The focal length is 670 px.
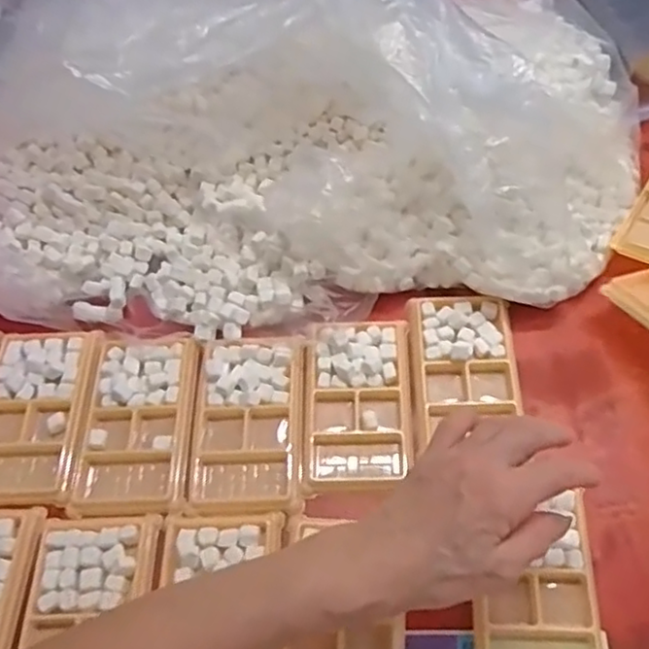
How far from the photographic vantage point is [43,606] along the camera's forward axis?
1.426ft

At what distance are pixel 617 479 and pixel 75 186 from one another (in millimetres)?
498

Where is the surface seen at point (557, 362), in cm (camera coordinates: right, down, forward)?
(18.1, 3.0, 51.0)

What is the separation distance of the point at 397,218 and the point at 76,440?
0.985 ft

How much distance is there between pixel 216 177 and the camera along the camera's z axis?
597mm

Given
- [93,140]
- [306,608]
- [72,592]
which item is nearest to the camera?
[306,608]

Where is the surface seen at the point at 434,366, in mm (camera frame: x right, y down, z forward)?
(84, 32, 503)

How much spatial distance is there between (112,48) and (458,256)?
1.044 ft

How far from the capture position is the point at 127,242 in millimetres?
573

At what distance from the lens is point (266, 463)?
0.483 metres

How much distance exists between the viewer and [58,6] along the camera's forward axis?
51.2cm

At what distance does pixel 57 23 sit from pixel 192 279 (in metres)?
0.221

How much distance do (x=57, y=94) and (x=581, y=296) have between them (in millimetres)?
472

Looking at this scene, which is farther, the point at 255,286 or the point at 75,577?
the point at 255,286

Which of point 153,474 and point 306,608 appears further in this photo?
point 153,474

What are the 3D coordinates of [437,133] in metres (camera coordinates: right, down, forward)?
(0.079, -0.133, 0.458)

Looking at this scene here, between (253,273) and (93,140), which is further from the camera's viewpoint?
(93,140)

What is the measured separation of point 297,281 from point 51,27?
0.899 ft

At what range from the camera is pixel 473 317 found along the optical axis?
0.520 m

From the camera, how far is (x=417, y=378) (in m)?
0.502

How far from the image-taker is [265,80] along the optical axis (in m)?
0.622

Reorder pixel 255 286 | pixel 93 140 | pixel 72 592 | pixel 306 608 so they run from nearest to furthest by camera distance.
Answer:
pixel 306 608 → pixel 72 592 → pixel 255 286 → pixel 93 140

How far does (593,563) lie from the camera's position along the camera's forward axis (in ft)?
1.425
